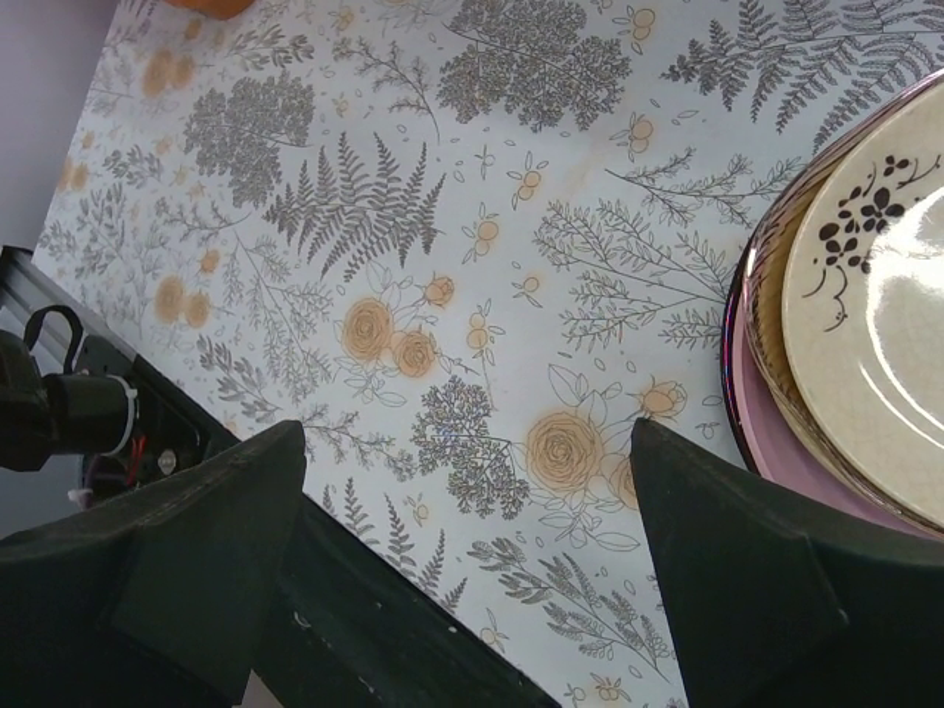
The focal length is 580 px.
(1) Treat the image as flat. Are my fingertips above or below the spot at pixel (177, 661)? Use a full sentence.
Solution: The fingertips appear above the spot at pixel (177, 661) in the image.
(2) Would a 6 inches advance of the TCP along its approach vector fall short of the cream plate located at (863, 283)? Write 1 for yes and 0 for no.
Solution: 0
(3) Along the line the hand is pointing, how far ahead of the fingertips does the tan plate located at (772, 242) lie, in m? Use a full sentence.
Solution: To be level with the tan plate located at (772, 242), the gripper must still advance 0.08 metres.
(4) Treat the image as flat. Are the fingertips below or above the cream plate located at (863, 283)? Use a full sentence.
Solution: The fingertips appear below the cream plate located at (863, 283) in the image.
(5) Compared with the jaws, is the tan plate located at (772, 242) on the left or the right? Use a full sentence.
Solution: To bring the tool in line with the tan plate located at (772, 242), nudge it right.
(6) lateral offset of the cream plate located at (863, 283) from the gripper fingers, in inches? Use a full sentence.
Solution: Compared with the fingertips, the cream plate located at (863, 283) sits off to the side by 5 inches right.
